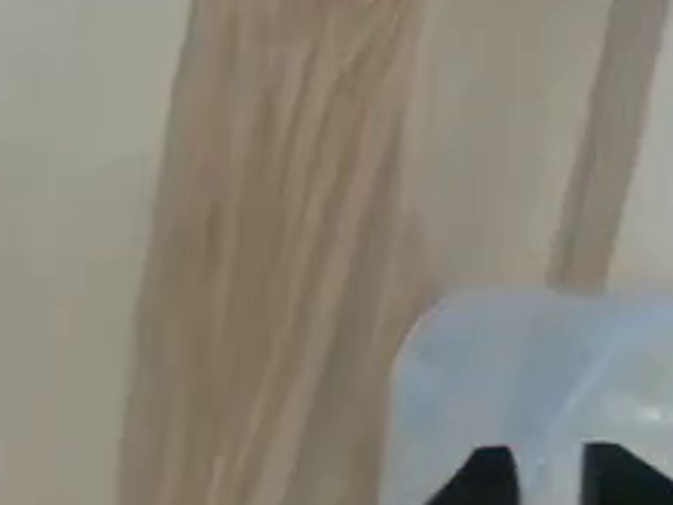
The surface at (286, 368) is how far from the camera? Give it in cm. That's 21.5 centimeters.
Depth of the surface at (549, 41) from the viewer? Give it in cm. Maybe 22.5 centimeters.
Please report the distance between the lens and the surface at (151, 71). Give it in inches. About 7.8 inches.
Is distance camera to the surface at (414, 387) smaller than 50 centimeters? Yes
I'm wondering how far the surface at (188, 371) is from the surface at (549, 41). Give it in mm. Roughly 108 millimeters in a straight line.
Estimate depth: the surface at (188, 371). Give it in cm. It's 20.8 centimeters away.
